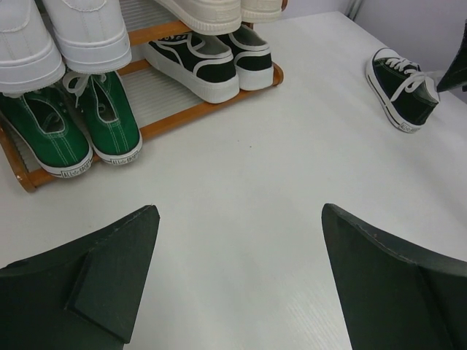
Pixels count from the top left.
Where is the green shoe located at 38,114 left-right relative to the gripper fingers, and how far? Left 26.4 centimeters.
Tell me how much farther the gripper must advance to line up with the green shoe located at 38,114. About 21.5 centimeters.
